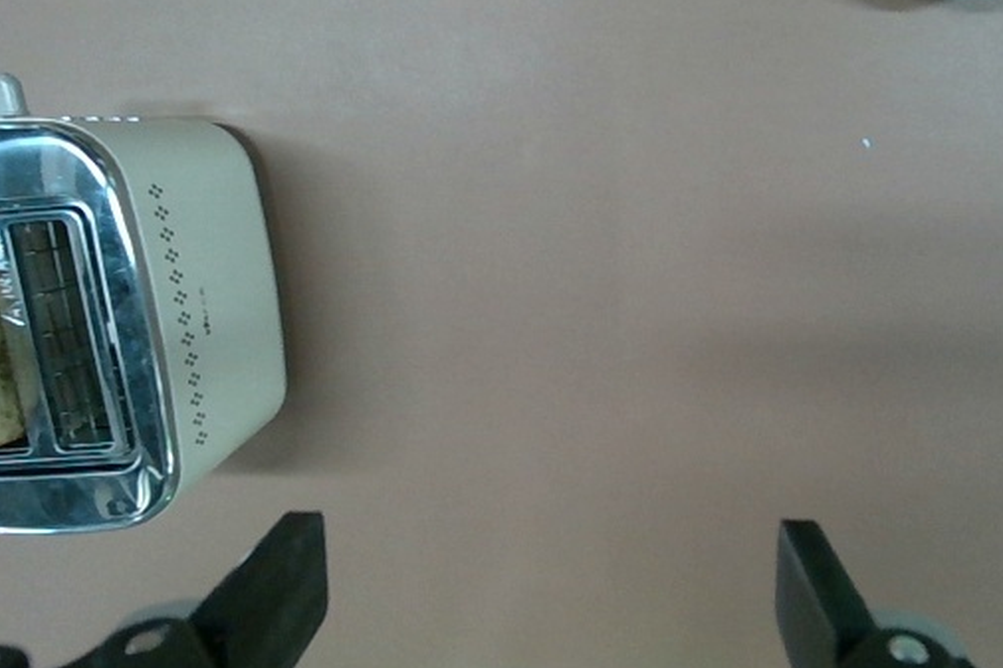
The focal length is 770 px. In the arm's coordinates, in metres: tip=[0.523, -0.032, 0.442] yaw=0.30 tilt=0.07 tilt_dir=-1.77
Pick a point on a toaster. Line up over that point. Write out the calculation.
Toaster: at (115, 232)
Going straight down, the gripper lands at: (606, 264)
Error right in the picture ≈ -0.275 m
Error up in the picture ≈ 0.049 m
Picture right, in the arm's axes = (cos(yaw), sin(yaw)) = (cos(0.30), sin(0.30)) = (0.955, 0.296)
Picture up, in the arm's axes = (-sin(yaw), cos(yaw)) = (-0.296, 0.955)
Move = error right × picture right + error up × picture up = -0.275 × (0.955, 0.296) + 0.049 × (-0.296, 0.955) = (-0.277, -0.035) m
Target = tip + move = (0.523, -0.032) + (-0.277, -0.035) = (0.246, -0.067) m
Distance to move = √((-0.277)² + (-0.035)²) = 0.279 m
Lined up to begin with (within 0.02 m)? 0.279 ≥ 0.02, so no
